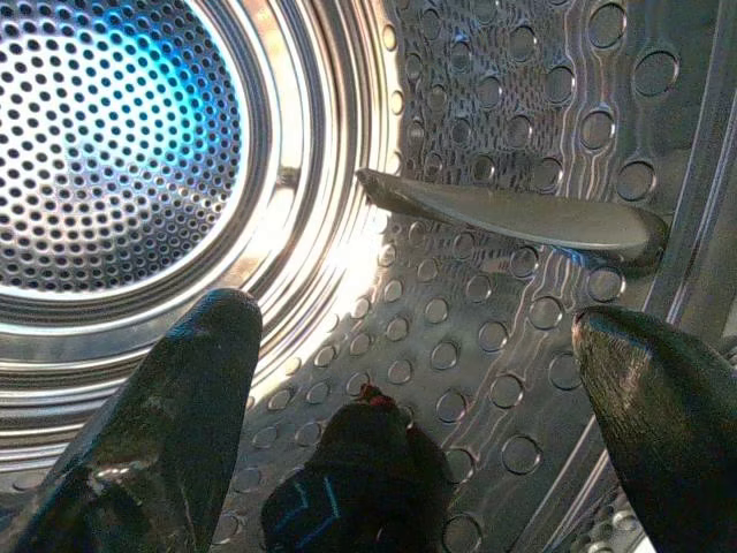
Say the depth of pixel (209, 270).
About 52.3 cm
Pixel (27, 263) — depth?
About 44.3 cm
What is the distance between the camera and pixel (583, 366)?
About 9.8 cm
